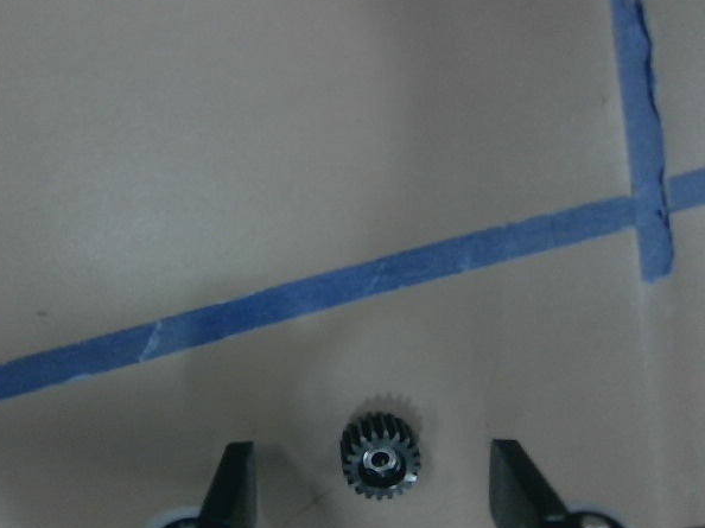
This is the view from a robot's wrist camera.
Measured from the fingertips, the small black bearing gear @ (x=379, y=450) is 9 mm away.
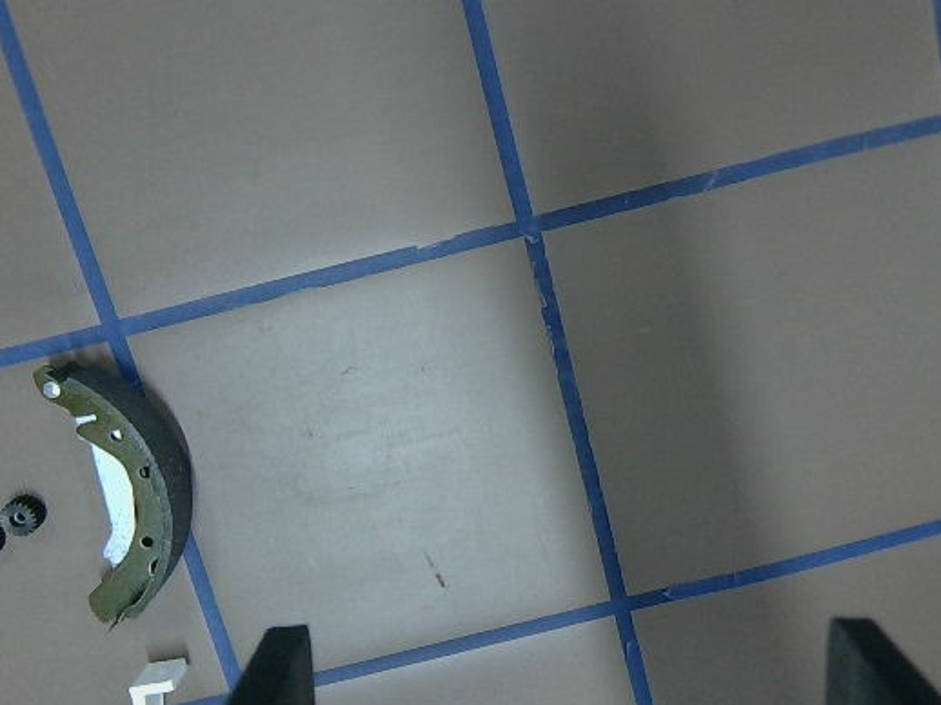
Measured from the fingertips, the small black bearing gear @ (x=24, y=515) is 436 mm away.
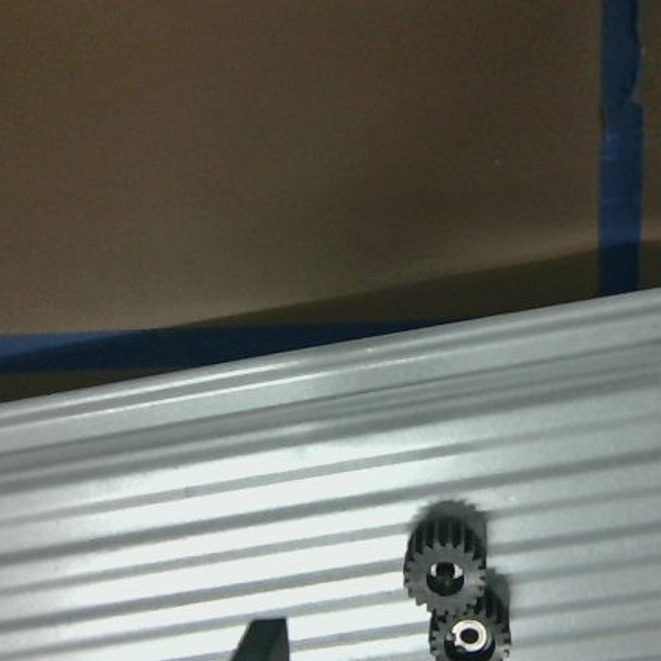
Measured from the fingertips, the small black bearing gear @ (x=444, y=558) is 28 mm away.
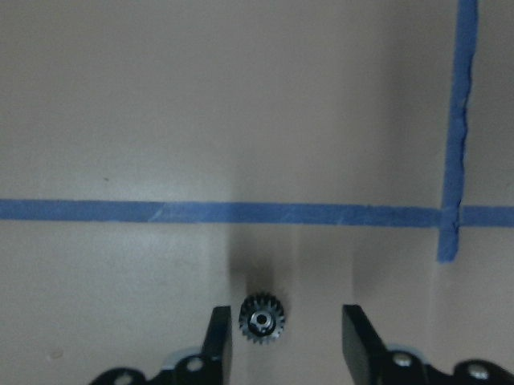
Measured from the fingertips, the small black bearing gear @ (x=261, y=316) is 21 mm away.
